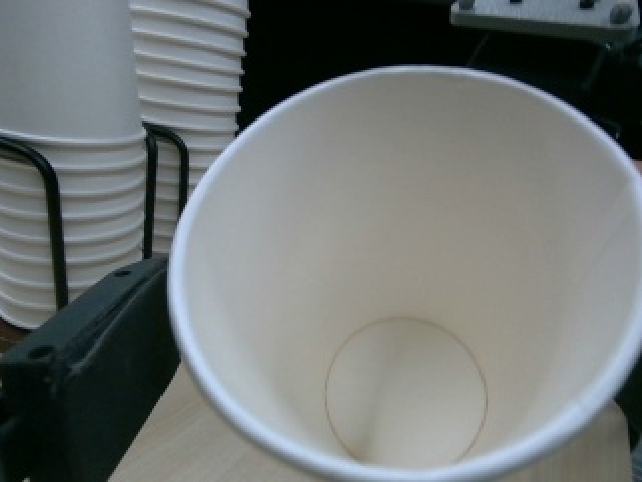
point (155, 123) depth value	0.304m
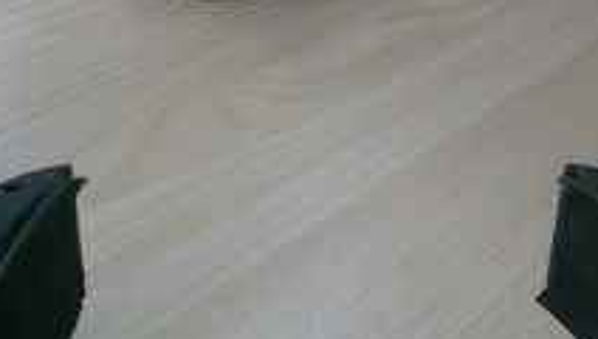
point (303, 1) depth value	0.287m
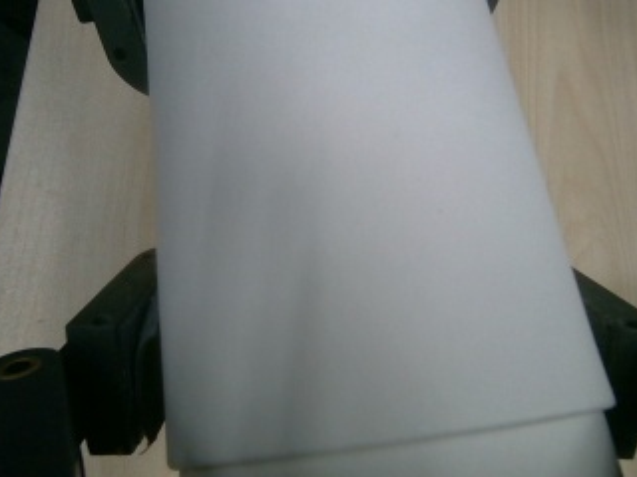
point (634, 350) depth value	0.069m
